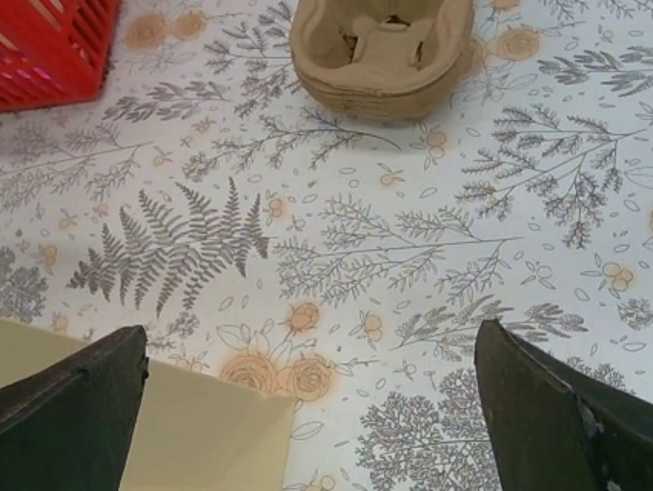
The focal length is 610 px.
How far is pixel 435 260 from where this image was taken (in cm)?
37.7

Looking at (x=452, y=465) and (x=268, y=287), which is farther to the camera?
(x=268, y=287)

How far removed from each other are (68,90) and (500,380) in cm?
44.2

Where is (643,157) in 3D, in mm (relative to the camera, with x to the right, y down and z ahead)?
(191, -53, 367)

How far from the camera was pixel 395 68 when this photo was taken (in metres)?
0.395

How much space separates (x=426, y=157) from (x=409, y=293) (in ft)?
0.306

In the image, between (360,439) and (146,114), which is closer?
(360,439)

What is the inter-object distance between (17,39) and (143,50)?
0.115 meters

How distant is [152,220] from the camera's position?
0.440 metres

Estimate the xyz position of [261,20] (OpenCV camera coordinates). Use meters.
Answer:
(-0.051, -0.177, 0.481)

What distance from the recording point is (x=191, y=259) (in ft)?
1.381

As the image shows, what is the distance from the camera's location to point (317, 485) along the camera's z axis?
34.7 centimetres

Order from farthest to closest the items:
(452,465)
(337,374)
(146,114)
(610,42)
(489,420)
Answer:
(146,114) → (610,42) → (337,374) → (452,465) → (489,420)

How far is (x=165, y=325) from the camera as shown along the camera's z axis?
0.408 m

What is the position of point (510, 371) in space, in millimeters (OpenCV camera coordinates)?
(38, 26, 124)

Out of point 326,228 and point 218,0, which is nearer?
point 326,228

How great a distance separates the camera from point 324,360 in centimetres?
37.2

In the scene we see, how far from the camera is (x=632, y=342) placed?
33.2cm

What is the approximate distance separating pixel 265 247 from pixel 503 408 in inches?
11.54

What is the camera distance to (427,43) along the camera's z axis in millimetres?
379

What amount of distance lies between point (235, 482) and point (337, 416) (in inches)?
3.00

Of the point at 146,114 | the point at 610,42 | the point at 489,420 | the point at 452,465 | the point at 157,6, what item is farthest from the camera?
the point at 157,6

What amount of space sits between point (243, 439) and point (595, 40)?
1.099 feet
